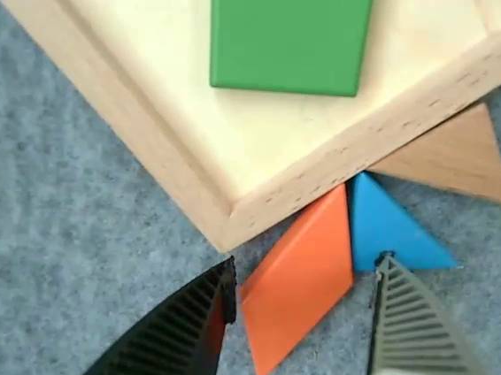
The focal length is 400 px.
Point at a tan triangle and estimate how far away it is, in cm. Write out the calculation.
Location: (453, 159)
Endpoints: (440, 188), (457, 114)
Apparent size = √((457 − 440)² + (188 − 114)²) = 76 px
Physical size ≈ 2.0 cm
Depth = focal length × physical size / apparent size = 400 × 2.0 / 76 = 10.5 cm
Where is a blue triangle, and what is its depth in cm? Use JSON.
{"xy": [387, 234], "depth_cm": 11.6}
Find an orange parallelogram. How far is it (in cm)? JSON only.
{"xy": [299, 279], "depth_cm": 11.6}
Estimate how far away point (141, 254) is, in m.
0.121
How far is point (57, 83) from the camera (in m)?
0.099
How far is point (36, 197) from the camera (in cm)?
11.1
